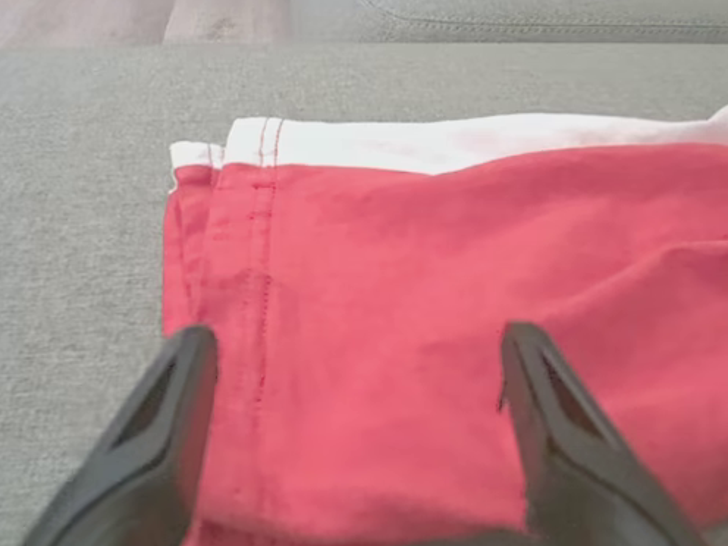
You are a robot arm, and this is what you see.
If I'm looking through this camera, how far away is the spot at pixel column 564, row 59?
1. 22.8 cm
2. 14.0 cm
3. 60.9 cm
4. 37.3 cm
4
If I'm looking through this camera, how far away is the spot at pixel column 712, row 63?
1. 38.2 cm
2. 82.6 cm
1
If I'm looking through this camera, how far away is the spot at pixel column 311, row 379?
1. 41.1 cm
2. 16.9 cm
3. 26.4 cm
2
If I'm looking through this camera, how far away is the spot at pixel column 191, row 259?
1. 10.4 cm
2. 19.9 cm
2
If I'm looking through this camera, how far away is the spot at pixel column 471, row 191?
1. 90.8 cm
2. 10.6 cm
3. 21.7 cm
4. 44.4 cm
3
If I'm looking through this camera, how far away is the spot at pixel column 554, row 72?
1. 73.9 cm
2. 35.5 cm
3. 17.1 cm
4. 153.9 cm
2
